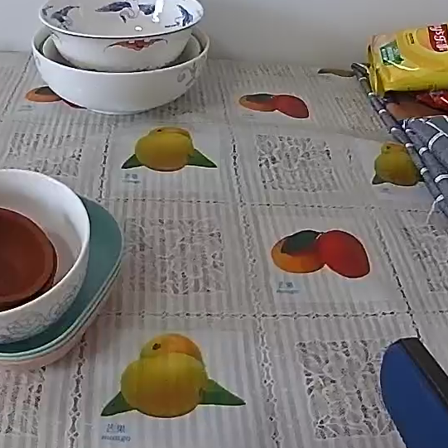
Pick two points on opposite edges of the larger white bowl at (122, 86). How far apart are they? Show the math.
Real size ≈ 16.8 cm
Edges: (38, 72), (201, 72)
Size in the image = 201 - 38 = 163 px
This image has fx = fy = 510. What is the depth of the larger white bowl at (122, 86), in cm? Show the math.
Distance from the camera = focal length × real size / size in the image = 510 × 16.8 / 163 = 52.6 cm
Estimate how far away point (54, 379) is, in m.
0.305
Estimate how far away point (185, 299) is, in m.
0.366
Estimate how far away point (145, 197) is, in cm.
44.5
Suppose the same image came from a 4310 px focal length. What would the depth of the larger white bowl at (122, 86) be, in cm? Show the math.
Distance from the camera = focal length × real size / size in the image = 4310 × 16.8 / 163 = 444.2 cm
